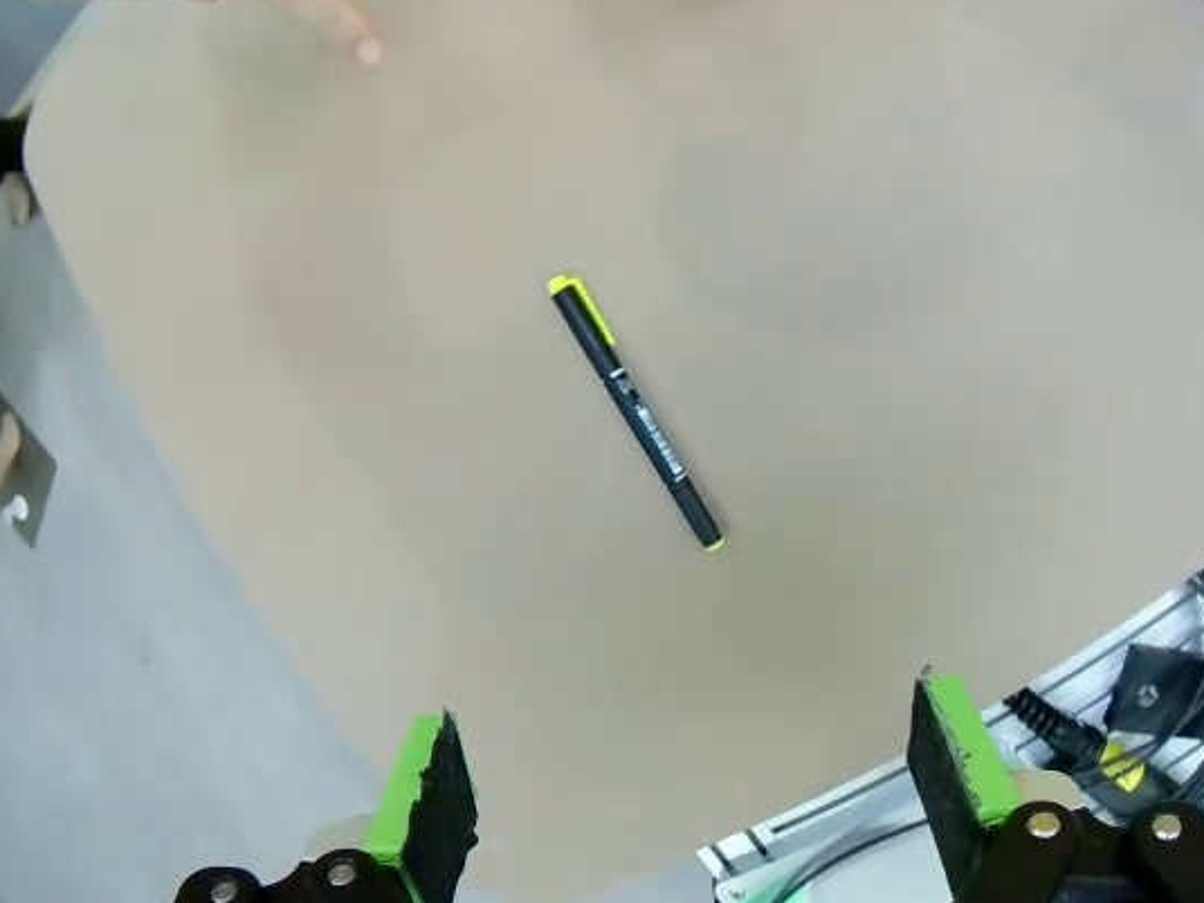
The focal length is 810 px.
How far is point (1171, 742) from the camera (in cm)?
45.0
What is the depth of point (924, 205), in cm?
30.8
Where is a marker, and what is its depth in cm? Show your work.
Position in the image: (591, 333)
Edges: (558, 276), (720, 546)
Span in pixels = sqrt((720 - 558)^2 + (546 - 276)^2) = 315 px
True span ≈ 13.5 cm
Depth = focal length * true span / span in pixels = 810 * 13.5 / 315 = 34.7 cm
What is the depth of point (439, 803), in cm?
12.2
